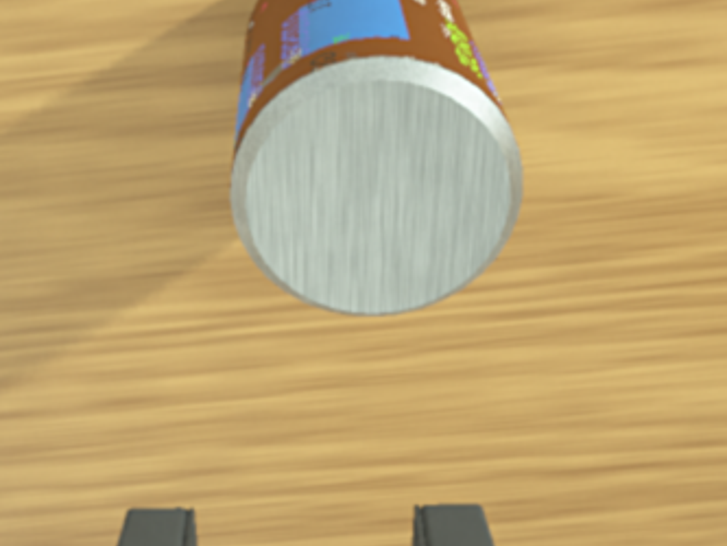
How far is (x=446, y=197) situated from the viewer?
26.6cm

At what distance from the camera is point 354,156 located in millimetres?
258

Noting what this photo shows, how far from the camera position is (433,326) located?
0.422m

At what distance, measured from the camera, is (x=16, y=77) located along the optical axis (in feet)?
1.167

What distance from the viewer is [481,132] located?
25.7cm

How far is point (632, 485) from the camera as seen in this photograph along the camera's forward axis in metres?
0.474

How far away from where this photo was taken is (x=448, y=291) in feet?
0.921

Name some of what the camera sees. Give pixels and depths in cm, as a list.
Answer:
- can (370, 136): 25.5 cm

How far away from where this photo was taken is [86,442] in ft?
1.457
